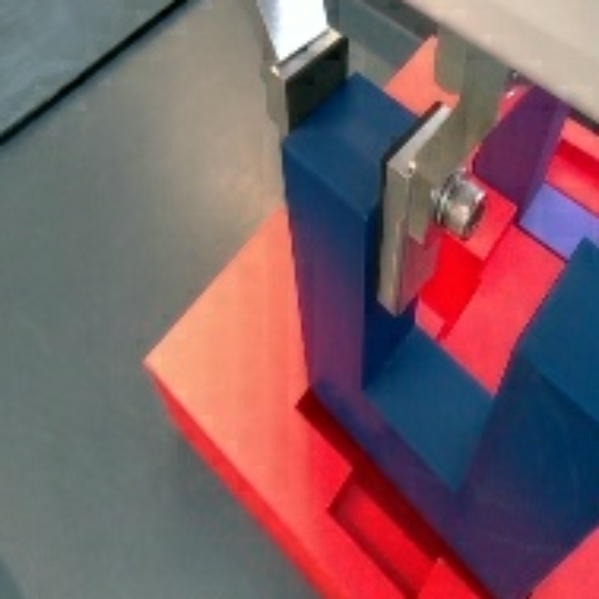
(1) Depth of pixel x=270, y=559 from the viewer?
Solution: 232mm or so.
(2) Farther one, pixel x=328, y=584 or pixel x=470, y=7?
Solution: Pixel x=328, y=584.
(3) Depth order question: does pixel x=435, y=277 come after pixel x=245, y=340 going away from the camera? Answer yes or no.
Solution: yes
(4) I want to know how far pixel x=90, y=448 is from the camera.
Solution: Somewhere near 264mm.
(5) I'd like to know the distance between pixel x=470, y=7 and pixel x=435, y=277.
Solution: My estimate is 206mm.
